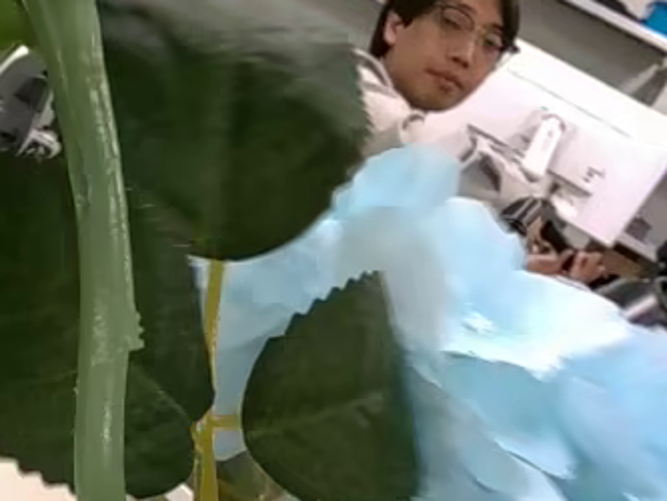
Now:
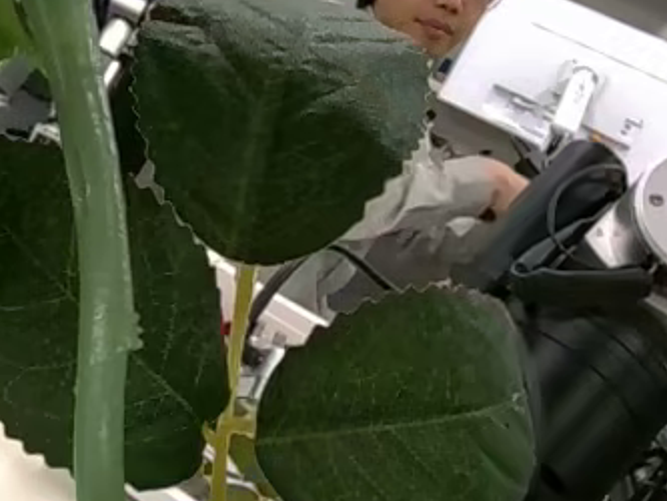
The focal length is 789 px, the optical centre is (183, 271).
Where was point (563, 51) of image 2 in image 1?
[536, 98]
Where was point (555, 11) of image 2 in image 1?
[530, 59]
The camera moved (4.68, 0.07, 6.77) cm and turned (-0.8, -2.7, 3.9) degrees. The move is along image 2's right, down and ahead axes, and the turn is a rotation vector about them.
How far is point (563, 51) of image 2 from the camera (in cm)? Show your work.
Match in image 1: (536, 98)
Lens distortion: small
Without the rotation = (536, 98) rotated by (0.8, 2.7, -3.9) degrees = (569, 57)
Shift in x = 569 - 563 = 6 px, too small to triangulate
Depth by eye ~ 236.9 cm
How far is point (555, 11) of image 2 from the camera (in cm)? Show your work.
Match in image 1: (530, 59)
Lens distortion: small
Without the rotation = (530, 59) rotated by (0.8, 2.7, -3.9) degrees = (561, 17)
Shift in x = 561 - 555 = 6 px, too small to triangulate
Depth by eye ~ 238.8 cm
